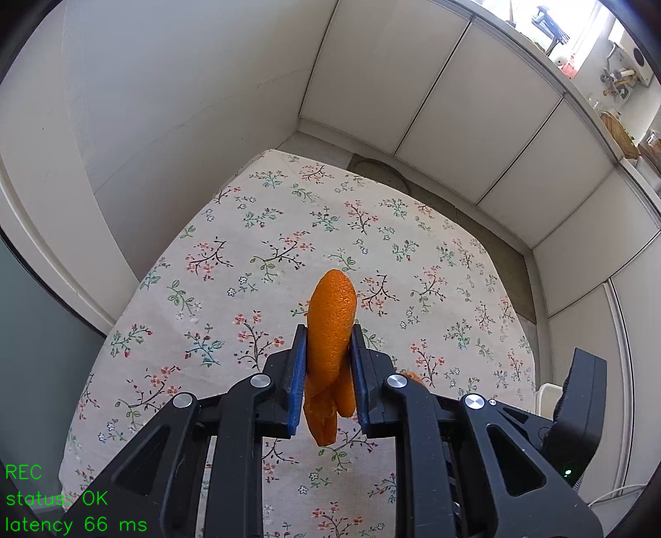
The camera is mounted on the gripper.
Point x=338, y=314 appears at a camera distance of 4.3 inches.
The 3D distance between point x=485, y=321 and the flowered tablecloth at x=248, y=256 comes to 14.3 inches.
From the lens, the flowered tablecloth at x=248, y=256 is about 11.0 inches away.
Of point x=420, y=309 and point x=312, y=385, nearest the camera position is point x=312, y=385.
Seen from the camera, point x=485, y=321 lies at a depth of 13.7 inches.
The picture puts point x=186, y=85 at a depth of 10.7 inches.
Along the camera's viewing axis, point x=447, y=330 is 12.3 inches out.
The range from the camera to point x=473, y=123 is 25.9 inches.
